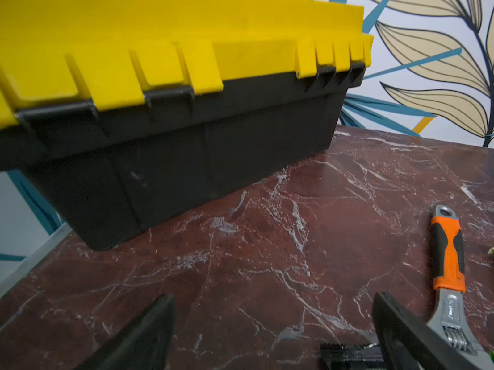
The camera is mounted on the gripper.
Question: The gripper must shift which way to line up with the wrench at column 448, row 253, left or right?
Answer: right

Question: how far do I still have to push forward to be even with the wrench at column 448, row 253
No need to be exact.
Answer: 9 centimetres

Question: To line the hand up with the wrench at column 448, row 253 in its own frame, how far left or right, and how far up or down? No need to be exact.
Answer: right: 17 centimetres; down: 6 centimetres

